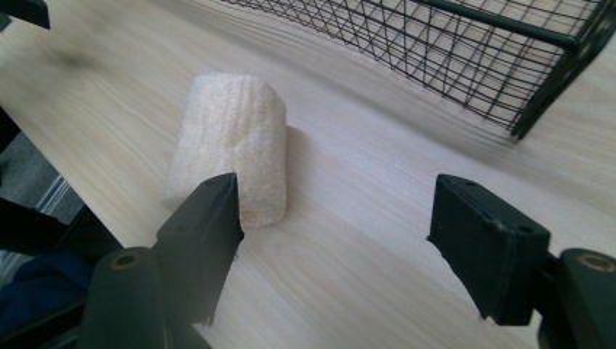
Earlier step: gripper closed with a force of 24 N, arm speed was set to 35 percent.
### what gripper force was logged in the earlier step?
The logged gripper force was 24 N.

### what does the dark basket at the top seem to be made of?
It seems to be made of metal wire.

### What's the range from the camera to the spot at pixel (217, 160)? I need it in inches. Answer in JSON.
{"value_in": 6.1}

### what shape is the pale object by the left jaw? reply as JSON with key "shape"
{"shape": "cylinder"}

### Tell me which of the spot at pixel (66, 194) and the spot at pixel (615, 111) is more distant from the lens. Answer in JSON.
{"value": "spot at pixel (66, 194)"}

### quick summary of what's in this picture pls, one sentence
A pale, rough-textured loofah-like sponge lies on a light wood-grain table near a dark wire mesh basket, with two black gripper jaws in the foreground.

